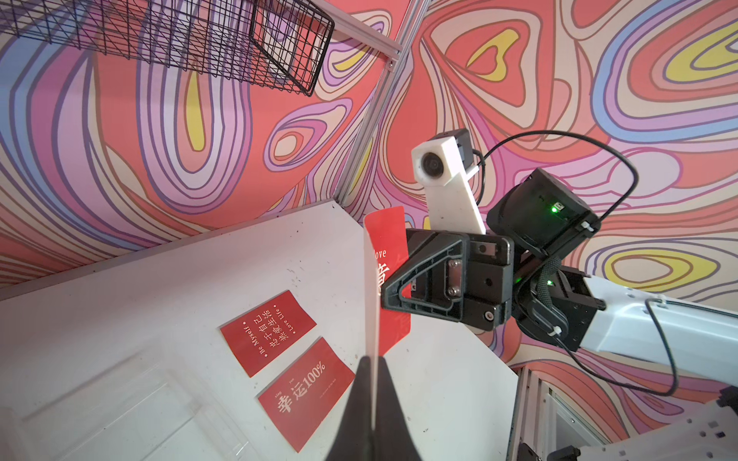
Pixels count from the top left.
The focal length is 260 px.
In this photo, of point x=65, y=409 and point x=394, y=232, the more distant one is point x=65, y=409.
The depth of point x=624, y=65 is 46.1 cm.
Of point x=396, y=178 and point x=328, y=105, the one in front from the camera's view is point x=328, y=105.
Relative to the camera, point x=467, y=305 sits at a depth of 21.6 cm.
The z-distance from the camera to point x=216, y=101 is 45.1 cm.
